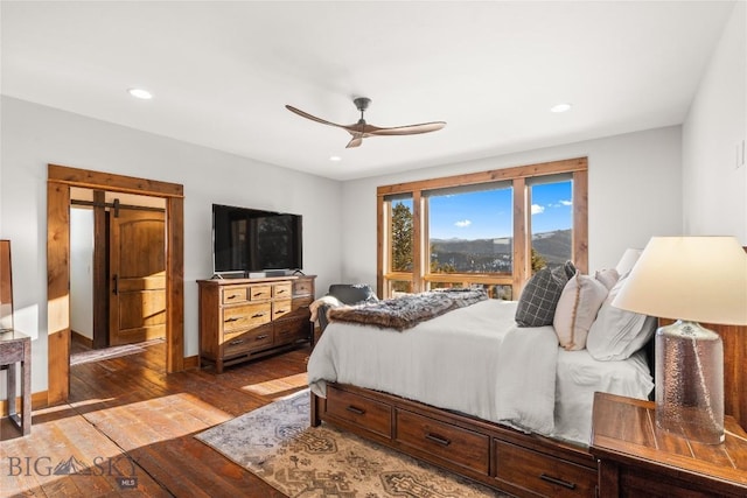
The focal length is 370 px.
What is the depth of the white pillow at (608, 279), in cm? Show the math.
Edges: (595, 271), (613, 287)
True size ≈ 15.3 cm
Size in pixels = sqrt((613 - 595)^2 + (287 - 271)^2) = 24 px
Depth = focal length * true size / size in pixels = 370 * 15.3 / 24 = 235.9 cm
